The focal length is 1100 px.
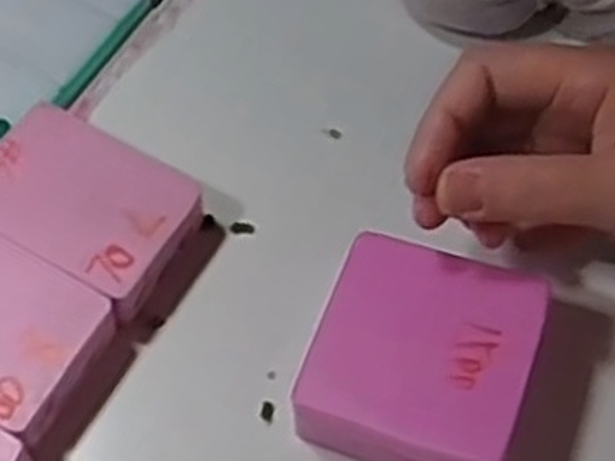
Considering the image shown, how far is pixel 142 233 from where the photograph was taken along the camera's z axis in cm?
38.0

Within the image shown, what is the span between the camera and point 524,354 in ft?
1.14

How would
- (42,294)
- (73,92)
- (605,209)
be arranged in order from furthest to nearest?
(73,92), (42,294), (605,209)

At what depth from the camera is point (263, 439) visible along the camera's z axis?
372 mm

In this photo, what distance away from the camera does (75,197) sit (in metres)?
0.38

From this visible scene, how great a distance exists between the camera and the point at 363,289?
14.46 inches

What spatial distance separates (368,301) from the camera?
36.4cm

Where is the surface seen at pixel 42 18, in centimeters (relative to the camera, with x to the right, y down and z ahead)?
(-10.7, -8.5, 44.1)

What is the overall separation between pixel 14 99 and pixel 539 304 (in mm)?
211

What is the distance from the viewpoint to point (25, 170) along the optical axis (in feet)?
1.27

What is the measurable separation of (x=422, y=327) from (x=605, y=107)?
0.09 m

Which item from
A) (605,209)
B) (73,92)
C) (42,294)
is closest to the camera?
(605,209)

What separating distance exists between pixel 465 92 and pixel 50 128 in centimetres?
15.2

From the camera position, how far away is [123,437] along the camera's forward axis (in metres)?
0.37

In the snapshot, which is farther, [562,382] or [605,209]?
[562,382]

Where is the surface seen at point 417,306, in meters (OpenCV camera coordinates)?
(0.036, 0.025, 0.363)

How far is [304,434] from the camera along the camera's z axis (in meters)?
0.37

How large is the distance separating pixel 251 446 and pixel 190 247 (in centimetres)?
7.7

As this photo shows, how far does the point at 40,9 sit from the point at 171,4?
0.06 meters

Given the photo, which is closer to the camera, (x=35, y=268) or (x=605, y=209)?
(x=605, y=209)

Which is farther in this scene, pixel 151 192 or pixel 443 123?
pixel 151 192

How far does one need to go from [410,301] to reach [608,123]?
8.5 cm

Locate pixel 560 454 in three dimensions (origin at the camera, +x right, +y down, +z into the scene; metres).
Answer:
(0.086, 0.076, 0.379)
